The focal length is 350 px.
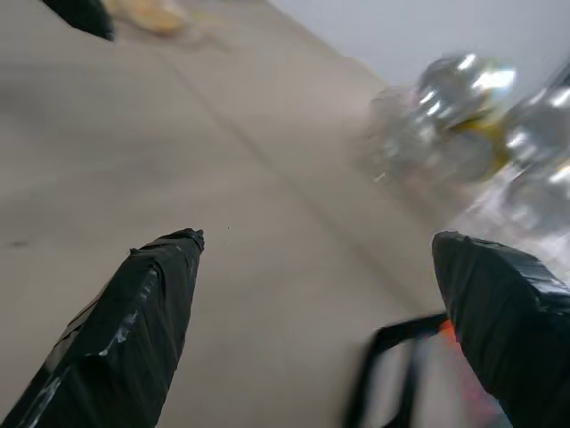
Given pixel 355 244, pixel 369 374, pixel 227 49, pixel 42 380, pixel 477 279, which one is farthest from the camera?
pixel 227 49

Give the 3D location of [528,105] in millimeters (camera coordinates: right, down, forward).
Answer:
(194, -84, 268)

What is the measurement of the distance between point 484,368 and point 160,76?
390mm

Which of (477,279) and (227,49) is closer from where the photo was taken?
(477,279)

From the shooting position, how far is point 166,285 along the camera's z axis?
7.3 cm

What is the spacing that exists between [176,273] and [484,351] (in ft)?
0.228

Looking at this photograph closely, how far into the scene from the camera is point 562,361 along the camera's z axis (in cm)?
5.6

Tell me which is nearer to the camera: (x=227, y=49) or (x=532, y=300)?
(x=532, y=300)

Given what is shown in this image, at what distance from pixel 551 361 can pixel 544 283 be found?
1.4 cm

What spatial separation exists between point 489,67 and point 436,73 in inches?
1.72

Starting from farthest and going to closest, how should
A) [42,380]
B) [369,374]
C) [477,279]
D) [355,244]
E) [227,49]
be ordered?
[227,49] → [355,244] → [369,374] → [477,279] → [42,380]

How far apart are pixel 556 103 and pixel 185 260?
301mm

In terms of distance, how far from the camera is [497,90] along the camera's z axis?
0.993 ft

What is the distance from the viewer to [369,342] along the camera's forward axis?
21.5 centimetres

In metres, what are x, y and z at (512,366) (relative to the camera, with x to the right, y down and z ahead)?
(0.045, 0.029, 0.066)

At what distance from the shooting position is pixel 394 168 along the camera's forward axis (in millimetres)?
350

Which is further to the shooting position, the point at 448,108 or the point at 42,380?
the point at 448,108

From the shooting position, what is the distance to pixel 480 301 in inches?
2.99

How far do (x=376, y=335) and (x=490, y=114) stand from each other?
0.223 meters

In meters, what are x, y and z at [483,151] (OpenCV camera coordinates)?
(0.174, -0.053, 0.296)

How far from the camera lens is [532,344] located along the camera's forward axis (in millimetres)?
61

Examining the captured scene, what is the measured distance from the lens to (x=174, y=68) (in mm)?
397

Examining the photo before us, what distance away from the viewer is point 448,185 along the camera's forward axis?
0.332m
